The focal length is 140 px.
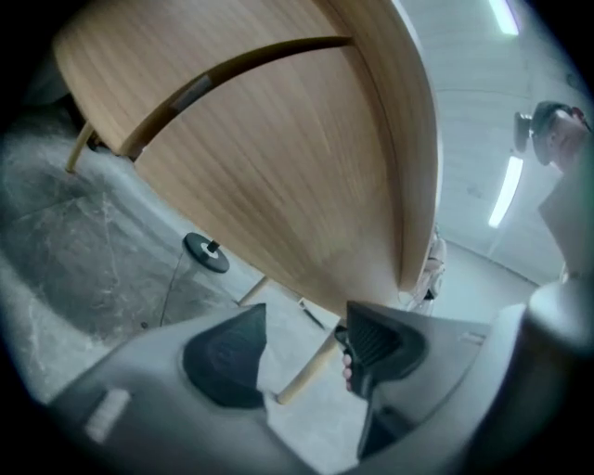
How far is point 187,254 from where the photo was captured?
0.49 meters

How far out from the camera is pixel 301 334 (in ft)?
2.45

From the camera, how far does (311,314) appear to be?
117.6cm

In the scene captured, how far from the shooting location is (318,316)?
1.12 meters

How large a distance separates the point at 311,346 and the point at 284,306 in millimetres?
332

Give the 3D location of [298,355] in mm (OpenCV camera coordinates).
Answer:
(-24, 572, 538)

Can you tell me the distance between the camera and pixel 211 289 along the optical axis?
1.484ft

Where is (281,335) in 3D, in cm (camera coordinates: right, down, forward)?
(-10.6, 49.1, 59.1)

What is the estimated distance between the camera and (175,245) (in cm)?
45.0

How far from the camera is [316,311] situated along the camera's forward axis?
1.13 m

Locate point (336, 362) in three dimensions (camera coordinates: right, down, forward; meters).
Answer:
(0.210, 0.820, 0.701)

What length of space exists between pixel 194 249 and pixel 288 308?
0.75 m

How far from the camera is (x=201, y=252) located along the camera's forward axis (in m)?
0.57

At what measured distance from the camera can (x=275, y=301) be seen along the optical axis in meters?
0.90
